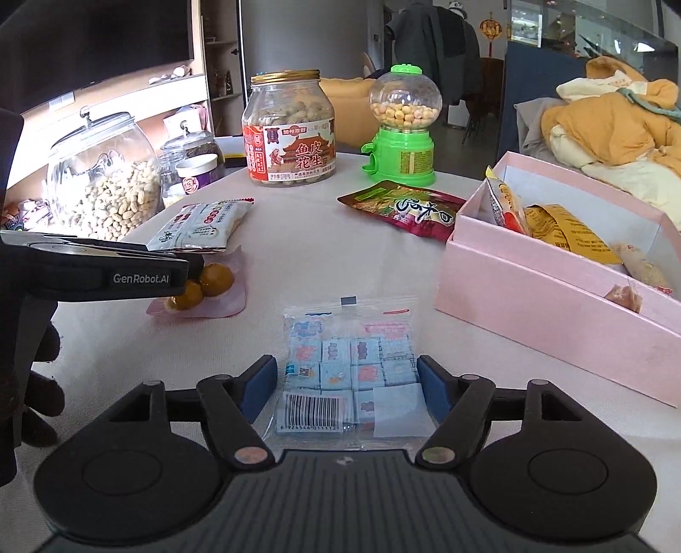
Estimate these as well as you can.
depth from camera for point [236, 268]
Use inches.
About 9.4 inches
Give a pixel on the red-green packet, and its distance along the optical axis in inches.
[404, 209], 11.0 inches
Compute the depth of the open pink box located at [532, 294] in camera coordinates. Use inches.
About 5.9 inches
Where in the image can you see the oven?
Not in view
